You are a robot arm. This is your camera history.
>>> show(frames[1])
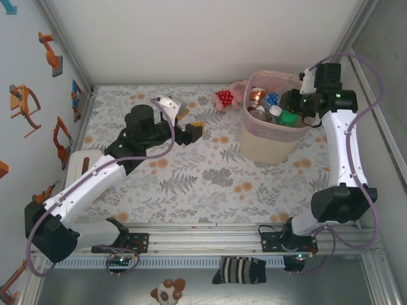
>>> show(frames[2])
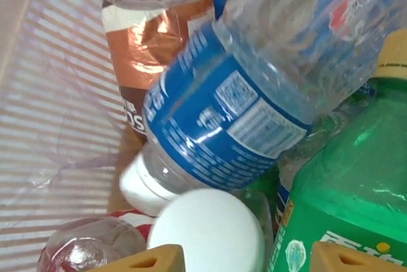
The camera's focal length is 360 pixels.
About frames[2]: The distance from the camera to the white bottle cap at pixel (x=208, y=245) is 12.5 centimeters.
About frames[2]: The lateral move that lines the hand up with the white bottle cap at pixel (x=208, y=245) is 1.3 centimeters to the left.
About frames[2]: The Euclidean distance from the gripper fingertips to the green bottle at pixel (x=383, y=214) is 3.9 centimeters.
